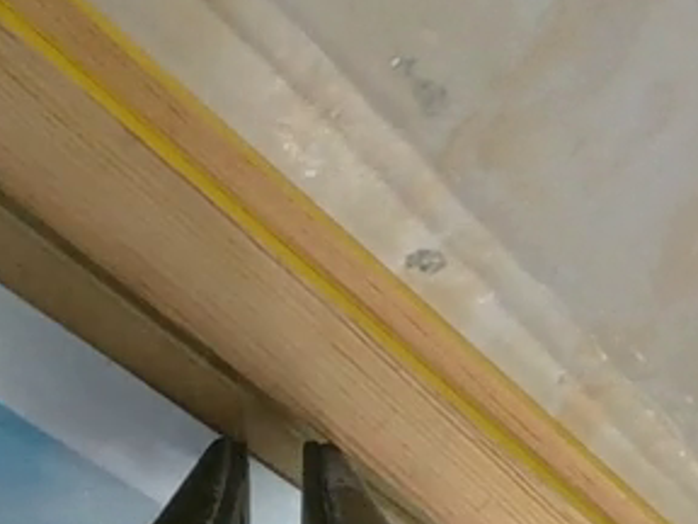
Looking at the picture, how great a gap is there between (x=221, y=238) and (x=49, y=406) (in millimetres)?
34

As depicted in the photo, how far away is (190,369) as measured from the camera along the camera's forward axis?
5.79 inches

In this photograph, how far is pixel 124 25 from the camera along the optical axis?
0.428 feet

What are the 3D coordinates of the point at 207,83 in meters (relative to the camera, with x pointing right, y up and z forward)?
(-0.019, 0.023, 0.136)

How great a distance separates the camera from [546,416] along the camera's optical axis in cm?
16.9

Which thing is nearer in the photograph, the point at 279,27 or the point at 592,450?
the point at 279,27

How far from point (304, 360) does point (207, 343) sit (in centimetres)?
1.4

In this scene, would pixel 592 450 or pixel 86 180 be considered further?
pixel 592 450

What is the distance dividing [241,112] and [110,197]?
0.020 meters

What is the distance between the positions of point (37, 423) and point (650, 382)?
9.6 centimetres

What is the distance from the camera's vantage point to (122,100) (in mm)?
132

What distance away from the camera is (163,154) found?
0.135 metres

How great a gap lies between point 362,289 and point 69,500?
54mm

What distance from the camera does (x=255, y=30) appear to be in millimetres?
135

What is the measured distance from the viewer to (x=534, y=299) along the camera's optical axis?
160 mm

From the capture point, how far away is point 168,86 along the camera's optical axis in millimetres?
133

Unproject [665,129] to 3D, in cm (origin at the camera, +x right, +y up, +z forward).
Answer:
(4.4, 1.8, 15.3)

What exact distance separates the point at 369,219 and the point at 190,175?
27mm

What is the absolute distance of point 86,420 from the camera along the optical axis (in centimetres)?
14.6

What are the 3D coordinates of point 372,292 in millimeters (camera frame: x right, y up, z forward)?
(3, -5, 152)
